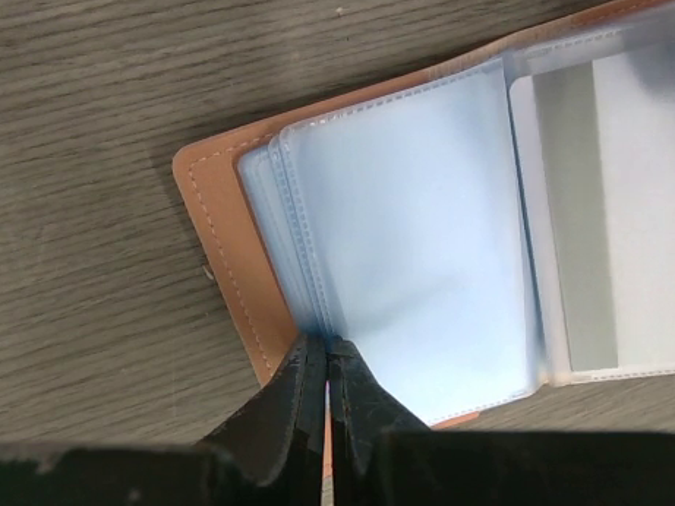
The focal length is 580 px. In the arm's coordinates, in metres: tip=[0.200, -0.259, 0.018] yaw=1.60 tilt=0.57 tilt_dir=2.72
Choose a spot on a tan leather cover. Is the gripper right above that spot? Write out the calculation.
Tan leather cover: at (205, 165)
Spot straight below the gripper: (319, 339)
Gap right in the image: about -0.027 m
Gap up in the image: about 0.049 m
Image right, in the arm's axes = (cos(yaw), sin(yaw)) = (cos(1.60), sin(1.60)) = (-0.029, 1.000)
Image up, in the arm's axes = (-sin(yaw), cos(yaw)) = (-1.000, -0.029)
Move = gap right * image right + gap up * image up = -0.027 * (-0.029, 1.000) + 0.049 * (-1.000, -0.029) = (-0.048, -0.028) m
Target = tip + move = (0.200, -0.259) + (-0.048, -0.028) = (0.152, -0.287) m
Length of the move = sqrt((-0.048)^2 + (-0.028)^2) = 0.056 m
Lined up (within 0.02 m)? 0.056 >= 0.02, so no
